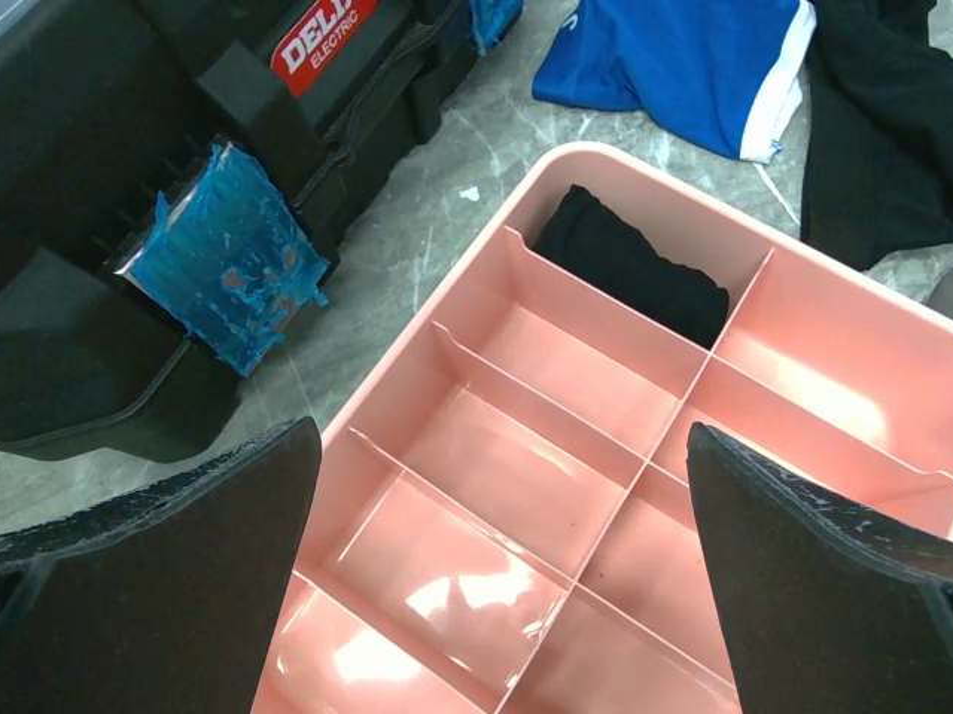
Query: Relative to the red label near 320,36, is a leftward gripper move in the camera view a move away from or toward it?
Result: toward
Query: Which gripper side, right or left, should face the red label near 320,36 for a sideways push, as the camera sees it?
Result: left
